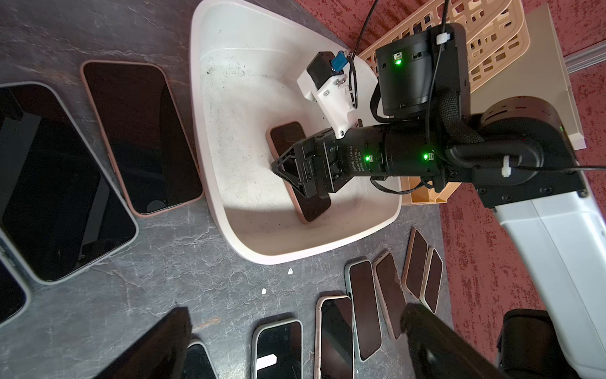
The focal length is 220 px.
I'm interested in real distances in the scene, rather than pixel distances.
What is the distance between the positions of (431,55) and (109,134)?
30.3 cm

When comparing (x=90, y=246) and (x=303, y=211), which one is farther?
(x=303, y=211)

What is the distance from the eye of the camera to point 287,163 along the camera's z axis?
0.310 metres

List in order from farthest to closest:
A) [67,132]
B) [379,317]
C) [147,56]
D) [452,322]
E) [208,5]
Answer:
[452,322]
[379,317]
[147,56]
[208,5]
[67,132]

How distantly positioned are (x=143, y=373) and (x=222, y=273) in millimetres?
207

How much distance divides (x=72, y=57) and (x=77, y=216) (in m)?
0.143

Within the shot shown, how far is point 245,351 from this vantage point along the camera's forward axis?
0.878 ft

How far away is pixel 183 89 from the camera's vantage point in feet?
0.885

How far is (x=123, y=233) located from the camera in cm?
20.5

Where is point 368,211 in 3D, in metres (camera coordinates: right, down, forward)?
(0.120, 0.037, 0.419)

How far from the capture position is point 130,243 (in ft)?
0.678

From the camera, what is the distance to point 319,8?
47.6cm

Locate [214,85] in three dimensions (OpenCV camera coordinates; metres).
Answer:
(-0.118, -0.129, 0.296)

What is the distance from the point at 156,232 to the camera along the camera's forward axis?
230 mm

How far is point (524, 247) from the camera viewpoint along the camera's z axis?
201 mm

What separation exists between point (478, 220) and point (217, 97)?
2.606ft

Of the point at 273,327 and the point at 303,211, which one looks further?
the point at 303,211

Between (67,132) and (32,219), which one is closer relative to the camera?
(32,219)

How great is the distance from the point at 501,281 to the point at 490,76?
1.741 ft

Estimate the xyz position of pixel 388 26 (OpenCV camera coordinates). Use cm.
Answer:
(19.3, -34.7, 51.4)

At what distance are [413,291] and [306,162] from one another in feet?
1.418

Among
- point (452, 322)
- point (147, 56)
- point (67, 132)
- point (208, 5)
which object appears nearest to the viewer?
point (67, 132)

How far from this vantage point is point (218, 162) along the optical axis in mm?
282
